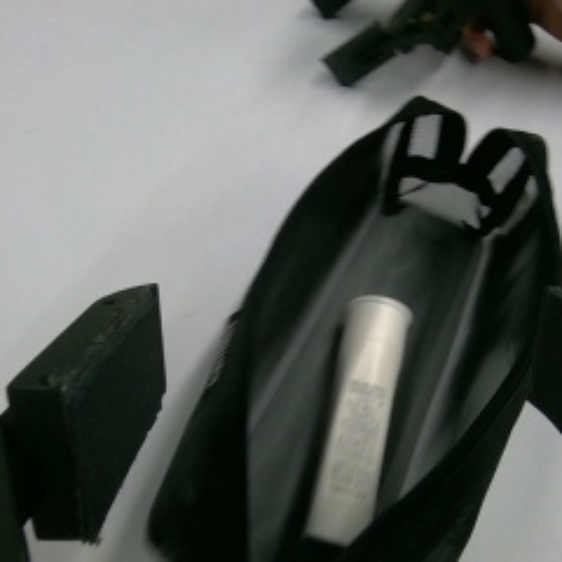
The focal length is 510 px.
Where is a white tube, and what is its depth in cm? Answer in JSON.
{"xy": [359, 422], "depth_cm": 19.1}
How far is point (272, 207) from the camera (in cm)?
25.7
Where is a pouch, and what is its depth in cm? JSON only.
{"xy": [394, 387], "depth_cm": 20.4}
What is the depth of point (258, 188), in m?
0.26
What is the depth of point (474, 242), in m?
0.26
